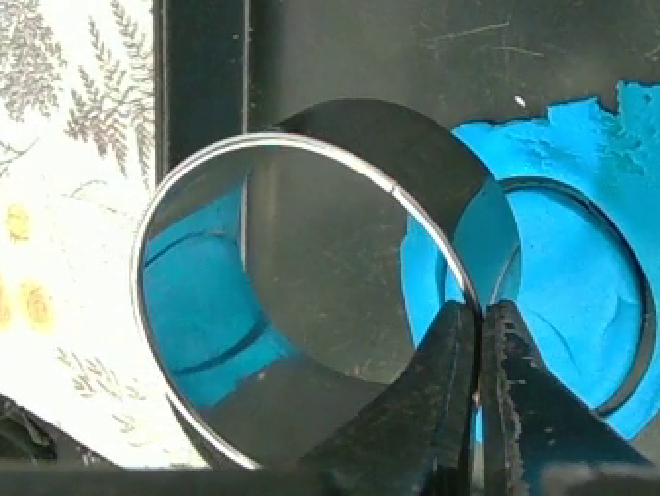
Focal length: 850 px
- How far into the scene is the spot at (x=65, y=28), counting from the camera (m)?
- Around 0.340m
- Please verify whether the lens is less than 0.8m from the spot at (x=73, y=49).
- Yes
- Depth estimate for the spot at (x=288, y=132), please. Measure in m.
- Around 0.150m
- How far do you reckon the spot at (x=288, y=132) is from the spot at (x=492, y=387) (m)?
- Around 0.065m
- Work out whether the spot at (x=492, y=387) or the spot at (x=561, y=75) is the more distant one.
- The spot at (x=561, y=75)
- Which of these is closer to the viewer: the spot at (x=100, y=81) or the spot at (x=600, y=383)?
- The spot at (x=600, y=383)
